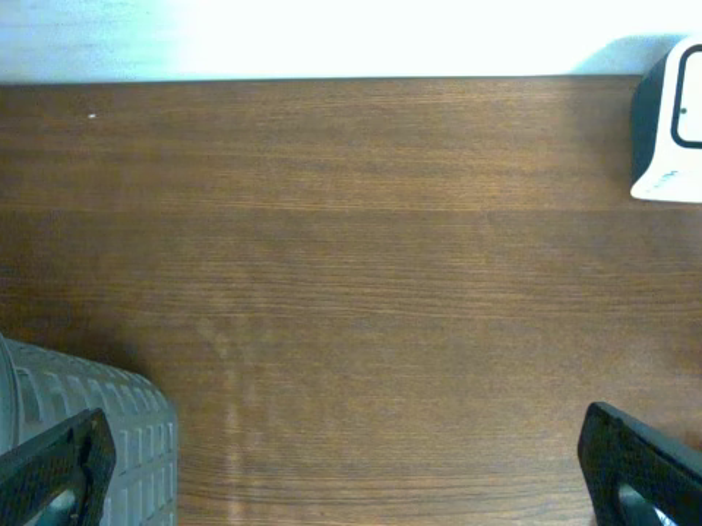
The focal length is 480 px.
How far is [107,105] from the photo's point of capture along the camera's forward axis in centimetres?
51.5

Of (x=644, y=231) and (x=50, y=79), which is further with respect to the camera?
(x=50, y=79)

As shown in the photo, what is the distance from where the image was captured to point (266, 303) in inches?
17.89

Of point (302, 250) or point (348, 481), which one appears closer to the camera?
point (348, 481)

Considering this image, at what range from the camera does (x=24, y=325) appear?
0.46 metres

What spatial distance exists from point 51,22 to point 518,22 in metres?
0.44

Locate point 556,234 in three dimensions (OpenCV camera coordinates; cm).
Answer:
(19.9, -2.7, 45.8)

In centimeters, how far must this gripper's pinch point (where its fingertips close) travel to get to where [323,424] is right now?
34.8

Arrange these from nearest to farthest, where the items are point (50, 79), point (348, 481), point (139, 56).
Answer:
point (348, 481)
point (139, 56)
point (50, 79)

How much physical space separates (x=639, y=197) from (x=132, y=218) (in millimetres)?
507

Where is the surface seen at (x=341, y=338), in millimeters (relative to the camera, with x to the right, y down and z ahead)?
(-9, 70, 443)

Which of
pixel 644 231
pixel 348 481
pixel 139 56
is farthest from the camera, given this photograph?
pixel 139 56

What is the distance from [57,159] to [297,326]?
1.042 feet

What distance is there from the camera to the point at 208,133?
1.645ft

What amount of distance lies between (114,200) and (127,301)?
109mm

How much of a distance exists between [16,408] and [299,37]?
40.3cm

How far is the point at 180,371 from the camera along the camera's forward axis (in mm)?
442

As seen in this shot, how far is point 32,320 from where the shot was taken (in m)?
0.46

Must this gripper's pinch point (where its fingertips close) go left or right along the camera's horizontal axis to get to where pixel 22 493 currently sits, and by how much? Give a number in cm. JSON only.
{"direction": "left", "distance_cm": 4.9}

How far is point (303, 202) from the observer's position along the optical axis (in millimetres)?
478

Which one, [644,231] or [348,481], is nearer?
[348,481]

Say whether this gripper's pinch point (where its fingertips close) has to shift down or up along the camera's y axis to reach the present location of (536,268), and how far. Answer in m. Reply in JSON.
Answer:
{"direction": "up", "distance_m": 0.029}

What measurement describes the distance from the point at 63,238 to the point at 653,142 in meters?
0.57

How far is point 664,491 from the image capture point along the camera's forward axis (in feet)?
0.23

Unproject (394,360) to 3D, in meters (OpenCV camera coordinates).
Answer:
(0.040, 0.089, 0.436)

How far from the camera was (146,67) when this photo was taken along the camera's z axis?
0.51m

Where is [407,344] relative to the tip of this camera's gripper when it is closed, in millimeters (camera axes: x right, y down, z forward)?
(53, 41, 344)
